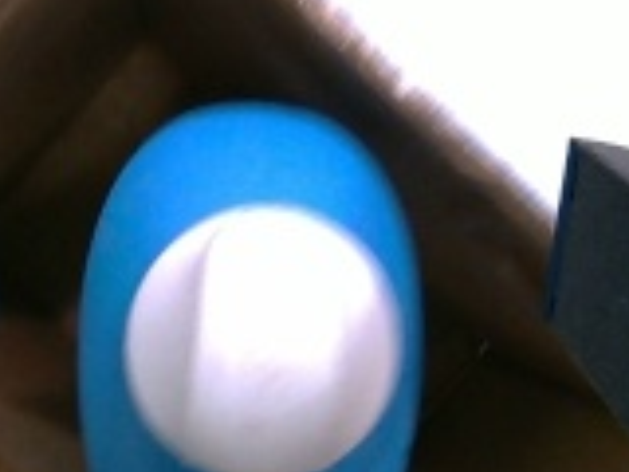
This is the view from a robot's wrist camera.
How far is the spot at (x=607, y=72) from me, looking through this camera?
around 31.8 centimetres
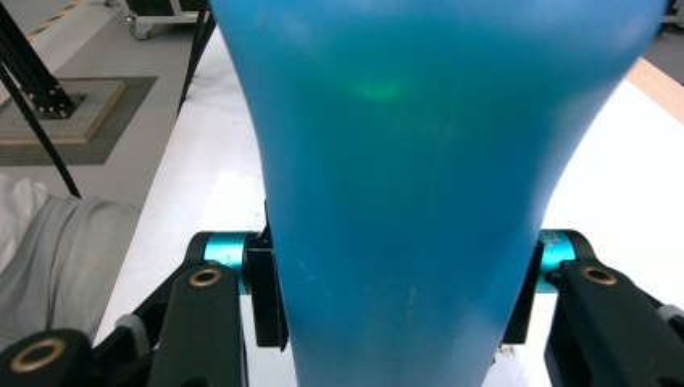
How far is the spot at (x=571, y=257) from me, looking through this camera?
around 8.1 centimetres
